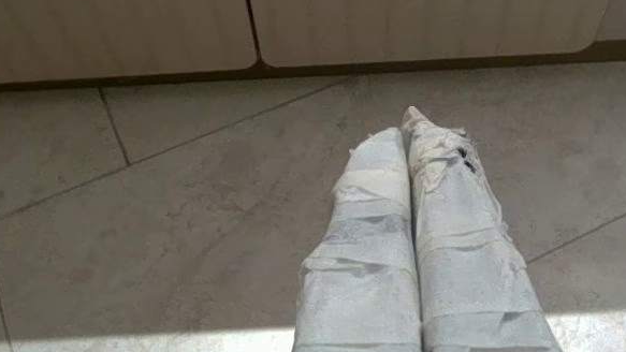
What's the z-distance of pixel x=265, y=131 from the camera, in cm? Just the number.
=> 89.6
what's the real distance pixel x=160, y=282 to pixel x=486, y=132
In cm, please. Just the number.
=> 43.6
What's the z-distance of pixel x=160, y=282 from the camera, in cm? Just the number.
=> 79.3
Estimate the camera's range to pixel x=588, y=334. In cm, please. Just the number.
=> 71.6
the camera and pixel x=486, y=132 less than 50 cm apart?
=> No
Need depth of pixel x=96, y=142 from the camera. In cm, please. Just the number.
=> 90.8
